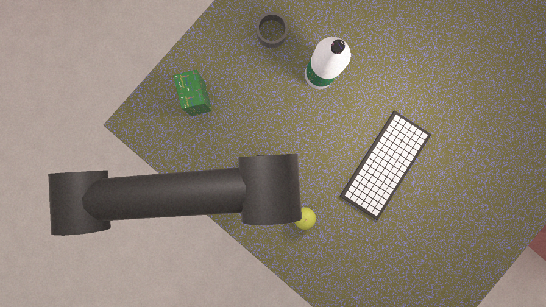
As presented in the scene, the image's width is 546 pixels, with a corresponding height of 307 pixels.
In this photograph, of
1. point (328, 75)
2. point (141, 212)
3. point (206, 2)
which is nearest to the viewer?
point (141, 212)

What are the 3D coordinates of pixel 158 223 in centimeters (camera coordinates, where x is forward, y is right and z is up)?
(218.7, -58.6, -35.6)

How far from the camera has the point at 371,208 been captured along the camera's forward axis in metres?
1.252

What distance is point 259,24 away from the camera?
48.14 inches

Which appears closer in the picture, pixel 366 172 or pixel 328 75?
pixel 328 75

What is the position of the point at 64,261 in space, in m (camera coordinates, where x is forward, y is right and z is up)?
(2.169, -1.056, -0.547)

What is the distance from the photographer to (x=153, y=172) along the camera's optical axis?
219.2cm

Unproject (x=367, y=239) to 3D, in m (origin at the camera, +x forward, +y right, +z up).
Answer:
(1.267, 0.280, -0.255)

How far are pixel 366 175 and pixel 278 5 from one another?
1.858 feet

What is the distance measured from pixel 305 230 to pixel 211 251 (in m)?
1.054

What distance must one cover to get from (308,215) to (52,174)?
67.7cm

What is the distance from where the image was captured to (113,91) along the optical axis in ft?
7.201

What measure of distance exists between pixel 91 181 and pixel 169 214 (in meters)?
0.159

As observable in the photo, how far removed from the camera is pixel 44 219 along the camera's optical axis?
2.171m

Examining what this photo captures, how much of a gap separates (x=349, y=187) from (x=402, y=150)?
0.629 feet

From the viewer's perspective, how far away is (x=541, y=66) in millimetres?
1293

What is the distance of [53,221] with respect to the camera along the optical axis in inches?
30.05

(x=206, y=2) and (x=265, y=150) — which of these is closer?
(x=265, y=150)

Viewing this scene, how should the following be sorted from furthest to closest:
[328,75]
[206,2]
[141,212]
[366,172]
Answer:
1. [206,2]
2. [366,172]
3. [328,75]
4. [141,212]

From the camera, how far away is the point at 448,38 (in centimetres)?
128.7

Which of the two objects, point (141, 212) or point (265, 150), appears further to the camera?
point (265, 150)

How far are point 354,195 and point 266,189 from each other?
62.7 cm

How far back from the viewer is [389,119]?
1.262m
